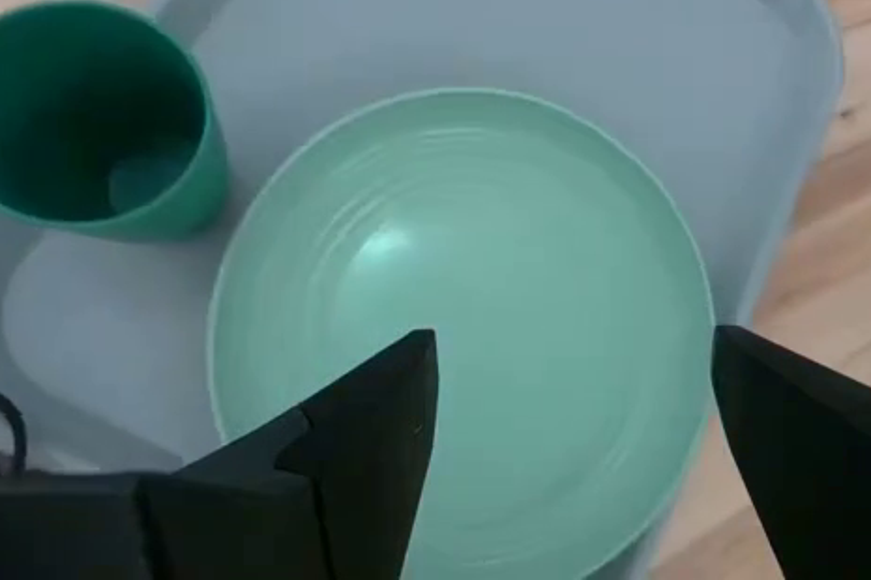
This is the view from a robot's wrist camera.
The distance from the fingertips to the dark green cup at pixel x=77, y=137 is 0.259 m.
